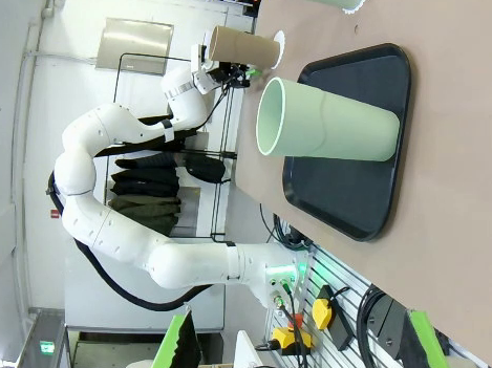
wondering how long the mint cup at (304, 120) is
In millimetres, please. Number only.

171

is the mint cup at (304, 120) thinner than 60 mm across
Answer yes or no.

No.

